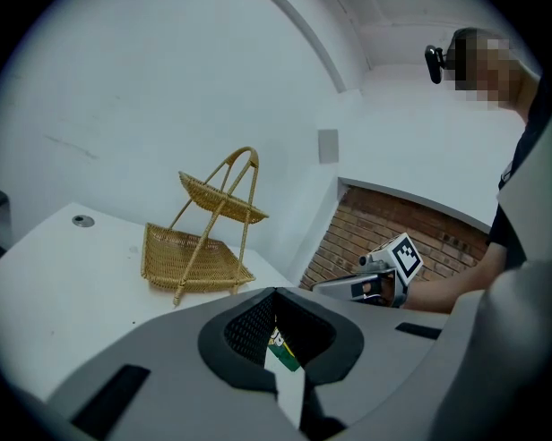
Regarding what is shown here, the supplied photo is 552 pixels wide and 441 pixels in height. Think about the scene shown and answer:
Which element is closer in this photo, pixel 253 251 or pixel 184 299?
pixel 184 299

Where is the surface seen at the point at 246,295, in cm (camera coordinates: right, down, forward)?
(-2.1, 5.5, 9.0)

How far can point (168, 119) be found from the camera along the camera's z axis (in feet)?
1.07

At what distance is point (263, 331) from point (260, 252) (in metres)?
0.75

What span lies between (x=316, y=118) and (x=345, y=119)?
189 millimetres

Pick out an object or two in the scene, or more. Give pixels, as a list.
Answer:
- basket (201,255)

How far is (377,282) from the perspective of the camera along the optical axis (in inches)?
6.52

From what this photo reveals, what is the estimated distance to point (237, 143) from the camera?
0.53 metres

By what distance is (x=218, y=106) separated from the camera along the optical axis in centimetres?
41.2

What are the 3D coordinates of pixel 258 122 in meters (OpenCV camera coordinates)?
(-0.078, -0.450, 0.544)

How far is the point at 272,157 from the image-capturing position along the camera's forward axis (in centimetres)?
66.1

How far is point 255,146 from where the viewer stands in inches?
22.85

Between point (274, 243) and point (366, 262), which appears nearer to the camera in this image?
point (366, 262)

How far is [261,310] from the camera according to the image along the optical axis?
0.270 feet

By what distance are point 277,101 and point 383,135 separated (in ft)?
2.36

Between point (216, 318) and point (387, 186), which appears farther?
point (387, 186)

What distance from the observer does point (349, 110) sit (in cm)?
73.2

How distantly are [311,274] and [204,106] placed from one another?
110.2 cm
